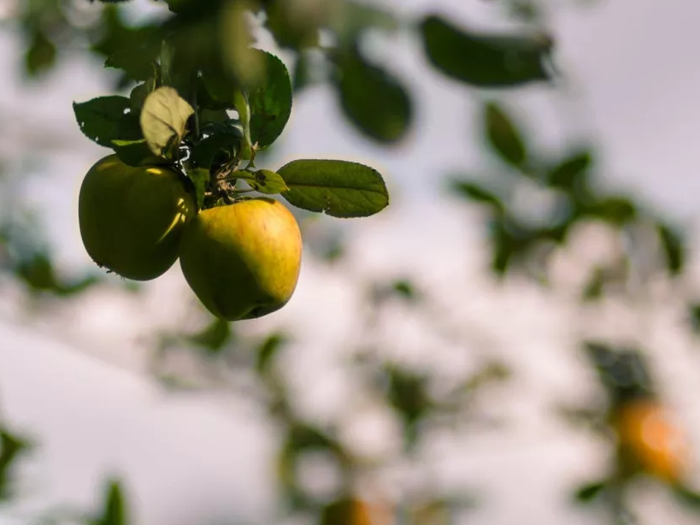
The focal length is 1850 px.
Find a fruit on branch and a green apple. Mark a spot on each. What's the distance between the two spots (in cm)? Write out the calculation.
Fruit on branch: at (242, 258), depth: about 96.8 cm
Green apple: at (133, 216), depth: about 96.0 cm
Difference in the image plane: about 5.9 cm
Depth difference = 96.8 - 96.0 = 0.8 cm
Distance = sqrt(difference in the image plane^2 + depth difference^2) = sqrt(5.9^2 + 0.8^2) = 6.0 cm
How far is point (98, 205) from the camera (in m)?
0.97
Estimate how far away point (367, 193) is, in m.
0.94
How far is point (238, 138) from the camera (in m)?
0.94
